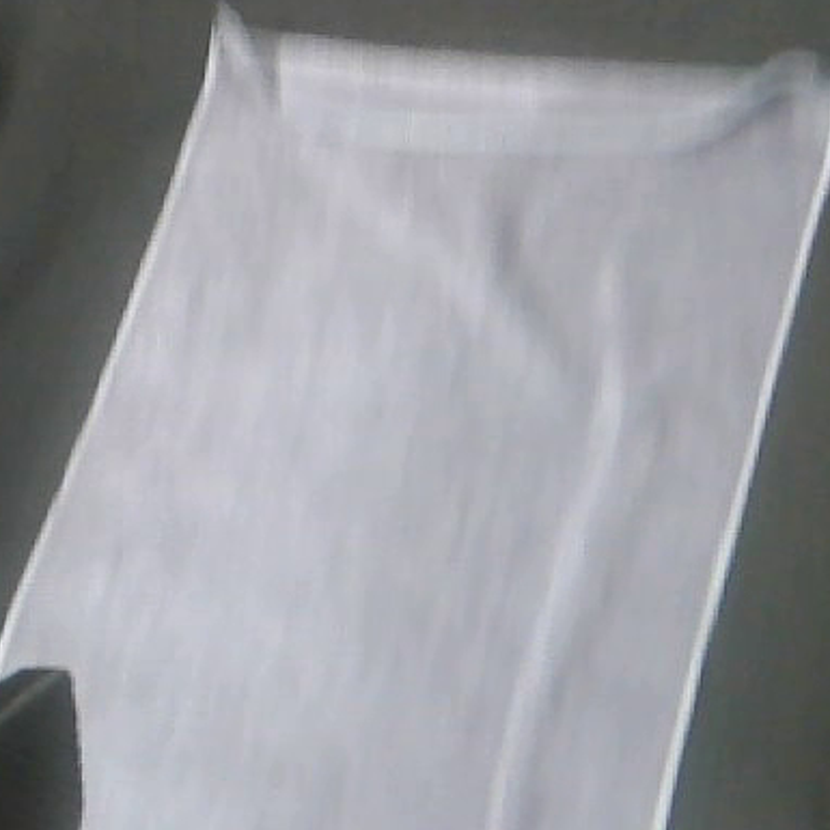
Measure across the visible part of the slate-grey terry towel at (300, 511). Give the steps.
True size: about 31.5 cm
Opposite edges: (72, 457), (712, 610)
Size in the image = sqrt((712 - 72)^2 + (610 - 457)^2) = 658 px
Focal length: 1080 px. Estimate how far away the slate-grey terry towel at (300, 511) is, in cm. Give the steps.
Distance from the camera = focal length * true size / size in the image = 1080 * 31.5 / 658 = 51.7 cm
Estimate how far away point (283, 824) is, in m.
0.47
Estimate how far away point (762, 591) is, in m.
0.46
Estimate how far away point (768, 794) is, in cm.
43.8
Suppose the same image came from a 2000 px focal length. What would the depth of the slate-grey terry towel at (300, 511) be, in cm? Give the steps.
Distance from the camera = focal length * true size / size in the image = 2000 * 31.5 / 658 = 95.7 cm
